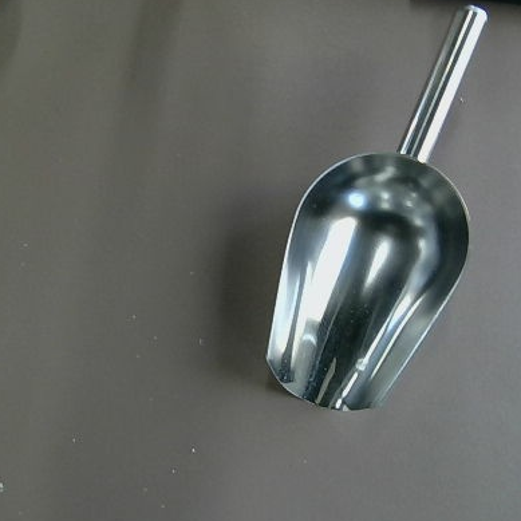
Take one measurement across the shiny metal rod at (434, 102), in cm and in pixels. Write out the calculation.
Physical size ≈ 9.0 cm
Edge pixels: (411, 157), (475, 7)
Size in the image = √((475 − 411)² + (157 − 7)²) = 163 px
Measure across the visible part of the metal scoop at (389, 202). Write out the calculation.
Physical size ≈ 8.6 cm
Edge pixels: (327, 172), (468, 242)
Size in the image = √((468 − 327)² + (242 − 172)²) = 157 px
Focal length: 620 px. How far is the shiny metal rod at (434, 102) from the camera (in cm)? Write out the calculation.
Distance from the camera = focal length × physical size / size in the image = 620 × 9.0 / 163 = 34.2 cm
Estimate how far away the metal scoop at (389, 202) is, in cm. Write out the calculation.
Distance from the camera = focal length × physical size / size in the image = 620 × 8.6 / 157 = 34.0 cm
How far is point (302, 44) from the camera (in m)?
0.404
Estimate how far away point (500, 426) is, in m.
0.359
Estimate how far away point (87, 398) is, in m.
0.366
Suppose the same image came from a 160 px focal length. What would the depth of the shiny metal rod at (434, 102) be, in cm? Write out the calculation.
Distance from the camera = focal length × physical size / size in the image = 160 × 9.0 / 163 = 8.8 cm
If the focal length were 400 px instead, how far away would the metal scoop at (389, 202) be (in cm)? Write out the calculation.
Distance from the camera = focal length × physical size / size in the image = 400 × 8.6 / 157 = 21.9 cm
